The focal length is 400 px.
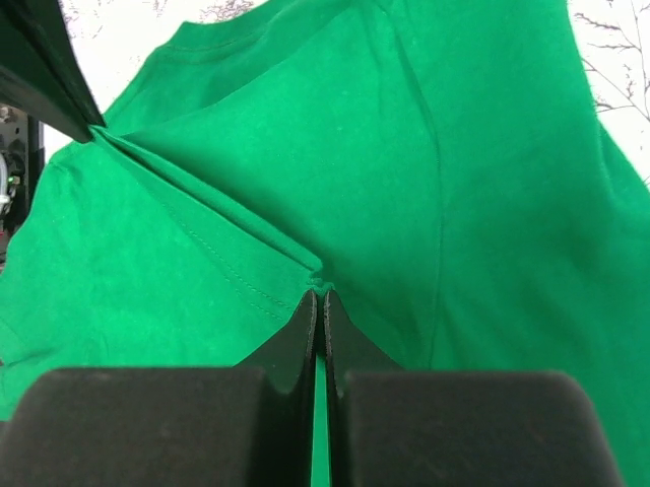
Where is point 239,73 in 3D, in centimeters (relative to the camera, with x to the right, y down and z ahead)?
(-5.1, -10.2, 23.3)

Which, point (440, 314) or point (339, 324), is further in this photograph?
point (440, 314)

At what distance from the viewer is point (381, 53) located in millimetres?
190

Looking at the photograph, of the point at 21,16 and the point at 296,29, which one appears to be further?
the point at 296,29

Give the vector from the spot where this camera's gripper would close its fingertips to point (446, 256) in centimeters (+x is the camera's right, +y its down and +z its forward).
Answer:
(5.3, -1.6, 2.1)

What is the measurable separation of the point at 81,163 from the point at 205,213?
16.9cm

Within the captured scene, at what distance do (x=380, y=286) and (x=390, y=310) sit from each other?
0.038 feet

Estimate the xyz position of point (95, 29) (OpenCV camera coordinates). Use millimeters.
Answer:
(-185, -176, 318)

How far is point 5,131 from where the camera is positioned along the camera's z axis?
367 mm

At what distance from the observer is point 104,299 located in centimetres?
27.6

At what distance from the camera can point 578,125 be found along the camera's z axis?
0.146 m

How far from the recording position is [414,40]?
0.593 feet

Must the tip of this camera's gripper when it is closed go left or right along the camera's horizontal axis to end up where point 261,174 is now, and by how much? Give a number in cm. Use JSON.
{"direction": "left", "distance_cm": 3.1}

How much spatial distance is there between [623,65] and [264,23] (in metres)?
0.180

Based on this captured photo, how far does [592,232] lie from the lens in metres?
0.142

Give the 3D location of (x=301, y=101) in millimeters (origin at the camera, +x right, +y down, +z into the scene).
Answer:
(-12, -74, 201)

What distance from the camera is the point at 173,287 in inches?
9.74

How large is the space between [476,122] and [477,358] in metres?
0.098

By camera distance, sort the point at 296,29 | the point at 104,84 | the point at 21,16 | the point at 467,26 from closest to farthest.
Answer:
1. the point at 21,16
2. the point at 467,26
3. the point at 296,29
4. the point at 104,84

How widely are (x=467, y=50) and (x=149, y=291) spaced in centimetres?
22.5

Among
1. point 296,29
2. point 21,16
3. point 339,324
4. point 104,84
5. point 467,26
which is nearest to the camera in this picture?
point 339,324

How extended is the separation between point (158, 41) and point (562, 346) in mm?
305

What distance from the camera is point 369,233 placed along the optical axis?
0.184 m

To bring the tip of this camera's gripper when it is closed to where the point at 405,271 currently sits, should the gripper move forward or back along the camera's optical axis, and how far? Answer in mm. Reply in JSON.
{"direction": "forward", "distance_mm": 27}

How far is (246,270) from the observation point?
190mm

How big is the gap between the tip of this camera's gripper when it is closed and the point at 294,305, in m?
0.037

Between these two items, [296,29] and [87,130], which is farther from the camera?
[296,29]
